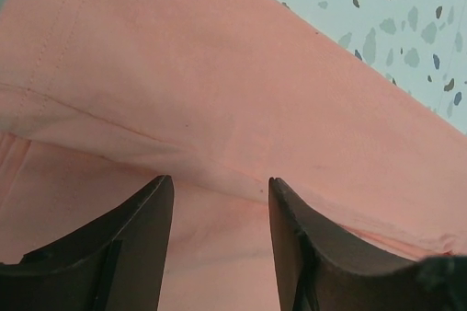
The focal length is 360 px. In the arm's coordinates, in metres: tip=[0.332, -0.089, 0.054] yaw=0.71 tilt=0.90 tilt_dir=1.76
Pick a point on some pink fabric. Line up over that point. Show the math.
Pink fabric: pixel (132, 53)
Spot straight below the gripper: (175, 164)
Error right in the picture ≈ -0.022 m
Error up in the picture ≈ 0.056 m
Picture right, in the arm's axes = (cos(yaw), sin(yaw)) = (cos(0.71), sin(0.71)) = (0.758, 0.652)
Picture up, in the arm's axes = (-sin(yaw), cos(yaw)) = (-0.652, 0.758)
Move = error right × picture right + error up × picture up = -0.022 × (0.758, 0.652) + 0.056 × (-0.652, 0.758) = (-0.053, 0.028) m
Goal = tip + move = (0.332, -0.089) + (-0.053, 0.028) = (0.279, -0.061) m
Length of the move = √((-0.053)² + 0.028²) = 0.060 m
Already lined up (within 0.02 m)? 0.060 ≥ 0.02, so no
